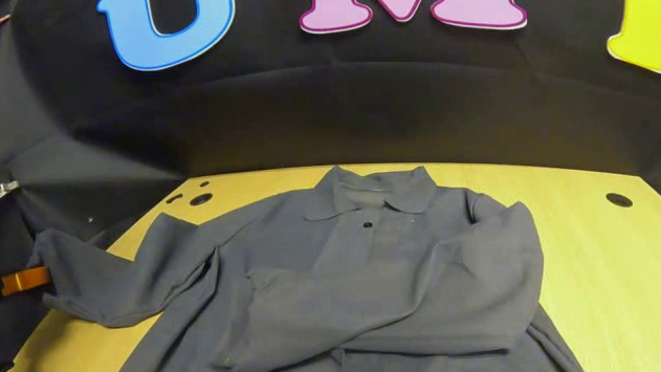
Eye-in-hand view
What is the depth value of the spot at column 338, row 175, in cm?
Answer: 61.6
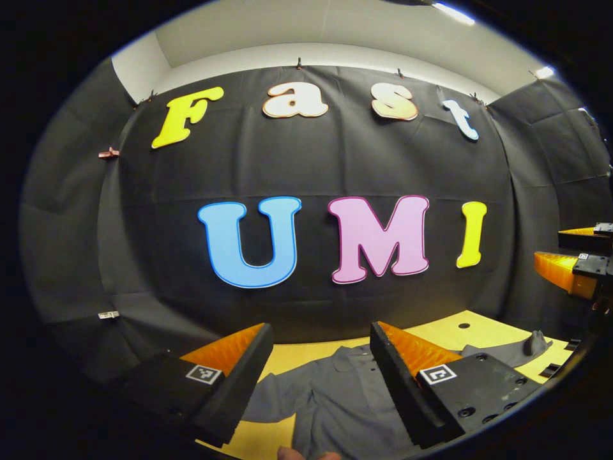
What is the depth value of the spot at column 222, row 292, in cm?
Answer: 64.7
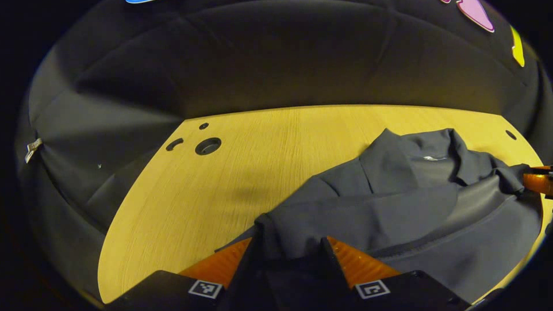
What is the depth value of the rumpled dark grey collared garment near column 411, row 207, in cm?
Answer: 15.3
